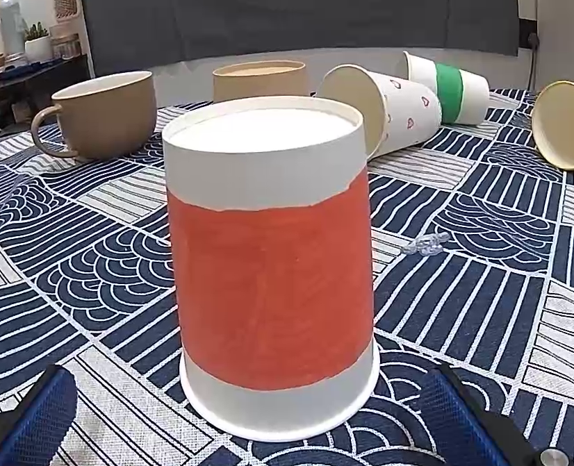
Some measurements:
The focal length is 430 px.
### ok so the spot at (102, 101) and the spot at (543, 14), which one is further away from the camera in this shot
The spot at (543, 14).

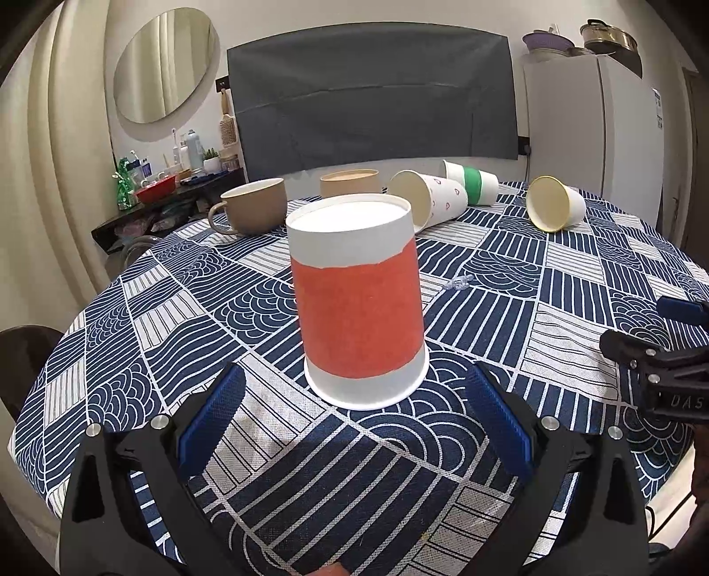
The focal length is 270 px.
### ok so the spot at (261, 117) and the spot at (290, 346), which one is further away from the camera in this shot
The spot at (261, 117).

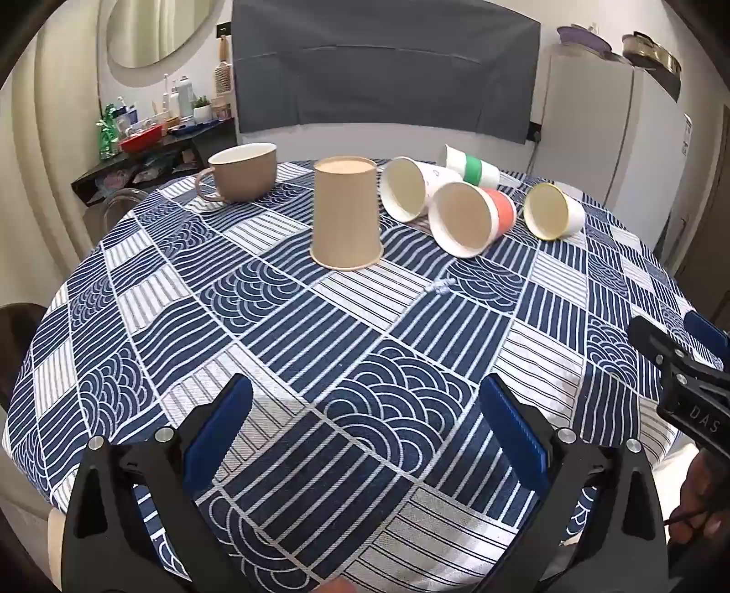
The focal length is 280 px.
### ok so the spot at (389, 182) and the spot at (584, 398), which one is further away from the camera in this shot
The spot at (389, 182).

